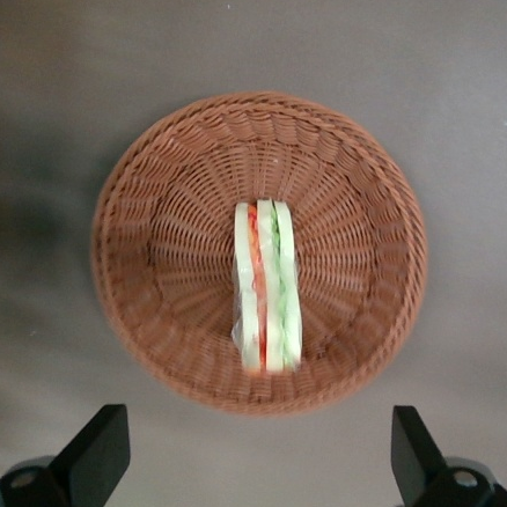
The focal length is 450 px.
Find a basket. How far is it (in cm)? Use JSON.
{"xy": [155, 250], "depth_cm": 43.9}
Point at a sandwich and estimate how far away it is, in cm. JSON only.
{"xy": [267, 288], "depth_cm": 36.5}
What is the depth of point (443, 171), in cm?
41.8
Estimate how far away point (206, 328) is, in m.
0.460
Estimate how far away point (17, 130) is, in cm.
41.6
